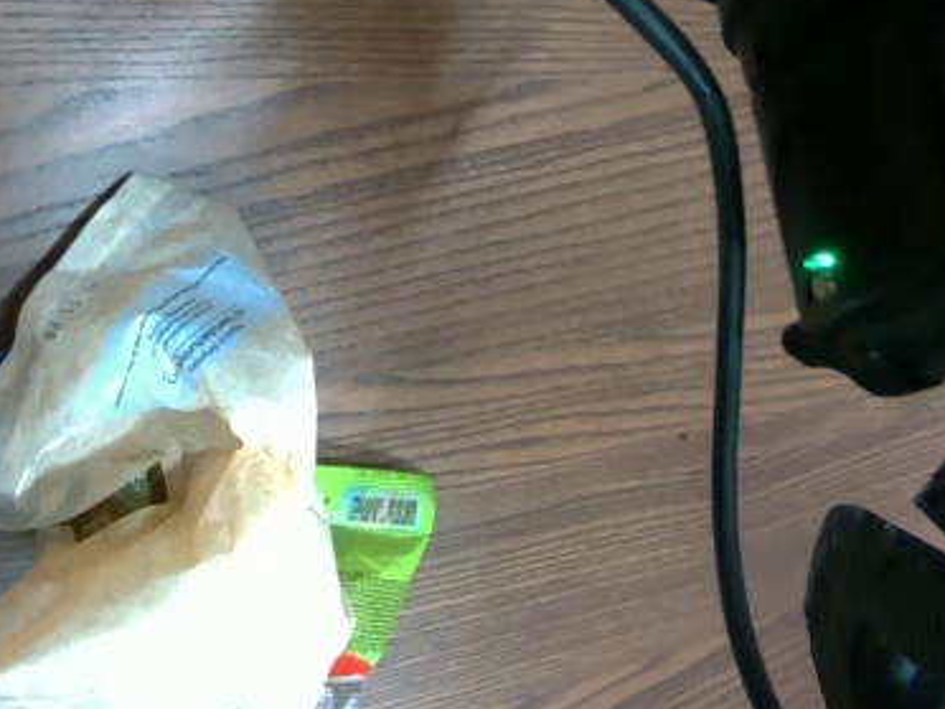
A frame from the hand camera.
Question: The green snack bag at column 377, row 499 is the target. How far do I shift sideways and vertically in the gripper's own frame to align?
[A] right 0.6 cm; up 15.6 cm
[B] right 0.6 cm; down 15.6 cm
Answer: B

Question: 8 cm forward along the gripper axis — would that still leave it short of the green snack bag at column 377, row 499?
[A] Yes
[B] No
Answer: A

